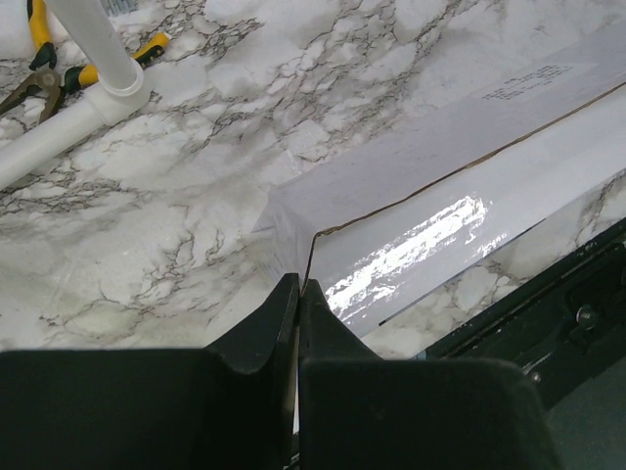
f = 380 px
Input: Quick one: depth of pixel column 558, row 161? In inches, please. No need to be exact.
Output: About 8 inches.
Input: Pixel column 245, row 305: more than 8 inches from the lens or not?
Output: Yep.
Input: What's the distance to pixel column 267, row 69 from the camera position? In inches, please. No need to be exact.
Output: About 15 inches.
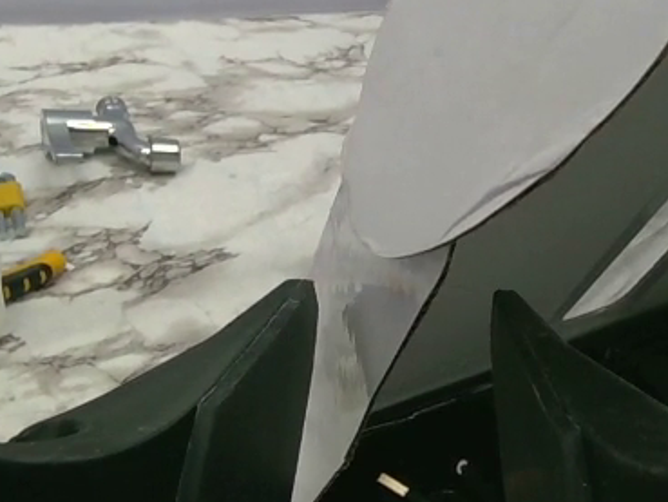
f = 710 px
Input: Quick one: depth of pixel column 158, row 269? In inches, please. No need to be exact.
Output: About 16 inches.
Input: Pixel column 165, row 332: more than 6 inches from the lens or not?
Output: Yep.
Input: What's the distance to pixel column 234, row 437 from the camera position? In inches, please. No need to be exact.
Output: About 4 inches.
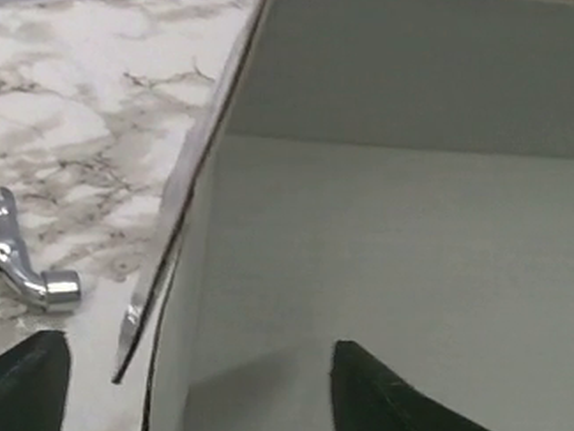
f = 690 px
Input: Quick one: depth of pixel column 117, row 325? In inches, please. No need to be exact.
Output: About 15 inches.
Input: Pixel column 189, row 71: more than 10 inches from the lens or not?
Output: Yep.
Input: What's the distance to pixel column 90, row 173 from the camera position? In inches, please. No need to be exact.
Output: About 17 inches.
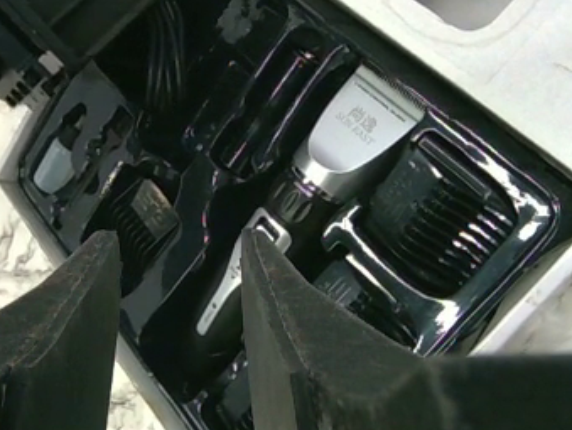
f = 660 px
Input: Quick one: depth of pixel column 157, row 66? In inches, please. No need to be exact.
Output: About 13 inches.
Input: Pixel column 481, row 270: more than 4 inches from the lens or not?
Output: Yep.
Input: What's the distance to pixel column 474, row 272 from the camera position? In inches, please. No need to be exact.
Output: About 10 inches.
